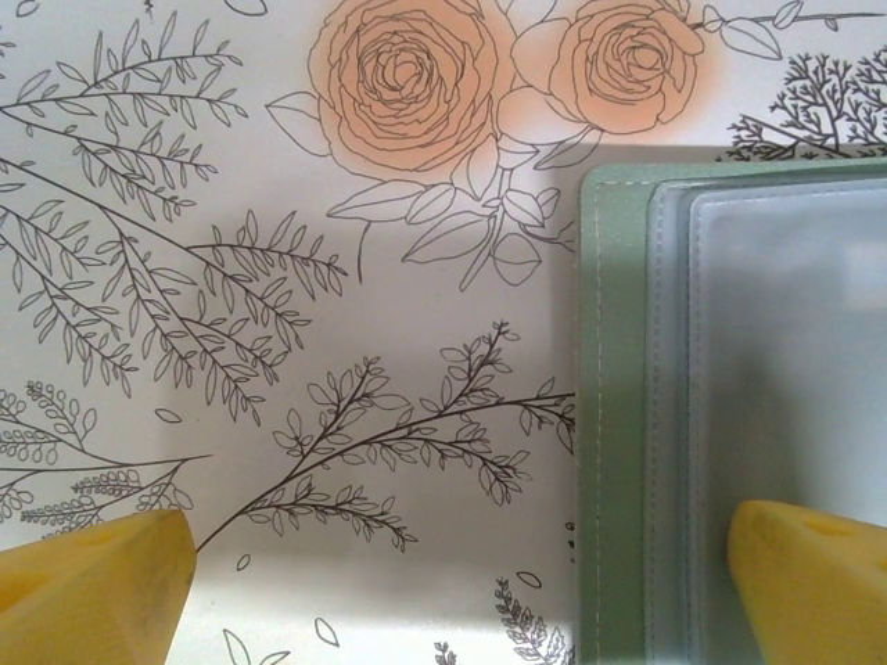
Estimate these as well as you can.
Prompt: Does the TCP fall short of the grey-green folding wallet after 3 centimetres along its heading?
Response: nope

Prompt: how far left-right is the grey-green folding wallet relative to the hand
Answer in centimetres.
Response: 4.6 centimetres right

